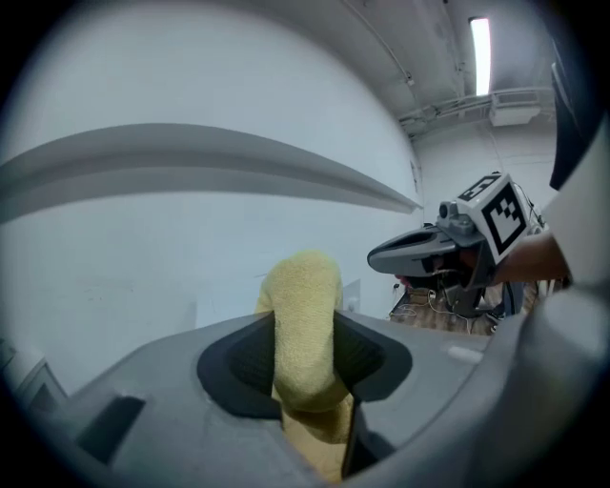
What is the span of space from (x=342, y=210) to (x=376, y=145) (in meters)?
0.73

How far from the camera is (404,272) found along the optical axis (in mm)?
156

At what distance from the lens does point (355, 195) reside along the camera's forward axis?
39.99 inches

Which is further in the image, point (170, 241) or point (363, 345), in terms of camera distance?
point (170, 241)

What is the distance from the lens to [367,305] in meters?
1.13

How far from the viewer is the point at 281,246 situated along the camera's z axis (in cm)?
64.2

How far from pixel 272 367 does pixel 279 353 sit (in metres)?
0.01

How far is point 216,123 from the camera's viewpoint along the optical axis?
1.037ft

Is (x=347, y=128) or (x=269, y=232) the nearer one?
(x=269, y=232)

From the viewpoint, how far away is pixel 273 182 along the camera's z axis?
24.12 inches

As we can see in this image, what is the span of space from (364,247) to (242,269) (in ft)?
2.96

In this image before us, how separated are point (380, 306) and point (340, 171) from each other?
4.383 ft

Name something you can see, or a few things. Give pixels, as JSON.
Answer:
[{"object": "wall", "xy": [144, 268]}]

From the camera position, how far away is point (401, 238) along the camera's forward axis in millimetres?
184

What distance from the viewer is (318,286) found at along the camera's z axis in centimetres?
9.4

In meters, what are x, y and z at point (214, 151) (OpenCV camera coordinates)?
(-0.333, -0.338, 0.432)

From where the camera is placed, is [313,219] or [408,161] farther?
[408,161]

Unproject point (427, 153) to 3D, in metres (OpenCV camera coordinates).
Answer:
(2.701, -1.935, 2.294)
